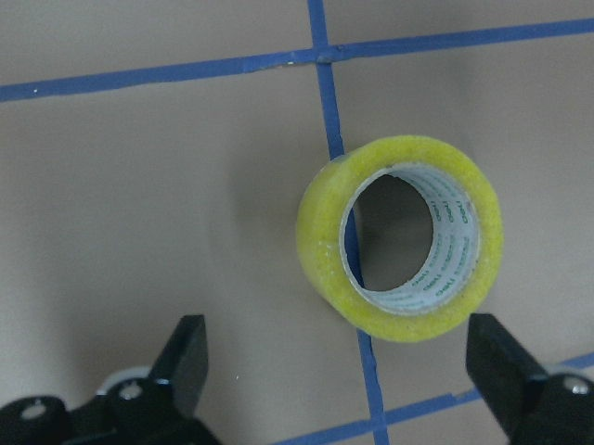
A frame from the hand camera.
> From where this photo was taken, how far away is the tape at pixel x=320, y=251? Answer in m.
Roughly 0.216 meters.
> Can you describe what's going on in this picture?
A roll of yellowish tape rests on a plain grey surface marked with crossing blue lines. The black jaws of a gripper reach in from the bottom corners, with nothing held between them. Part of a pale, rounded shape also shows near the jaw on the left.
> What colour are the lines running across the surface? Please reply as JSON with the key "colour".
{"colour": "blue"}
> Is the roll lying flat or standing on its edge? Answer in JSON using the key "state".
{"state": "lying flat"}
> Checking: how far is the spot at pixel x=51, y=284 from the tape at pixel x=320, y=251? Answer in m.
Roughly 0.155 meters.
